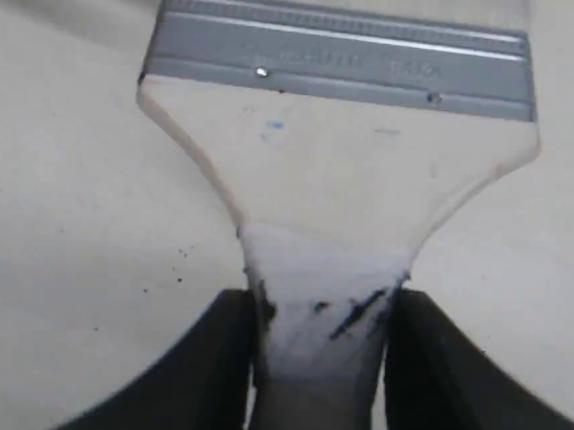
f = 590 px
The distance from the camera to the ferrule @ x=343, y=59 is 108 mm.
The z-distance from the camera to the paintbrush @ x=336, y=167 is 110 mm.
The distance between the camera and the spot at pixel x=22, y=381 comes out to 223 mm.
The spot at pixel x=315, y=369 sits 96 mm from the camera.
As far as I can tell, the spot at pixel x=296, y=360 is 96 mm from the camera.
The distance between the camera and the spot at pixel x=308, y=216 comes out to 110 mm.
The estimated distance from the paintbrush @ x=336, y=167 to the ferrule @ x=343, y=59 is 20 mm.
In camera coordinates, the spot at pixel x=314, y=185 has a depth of 110 mm.
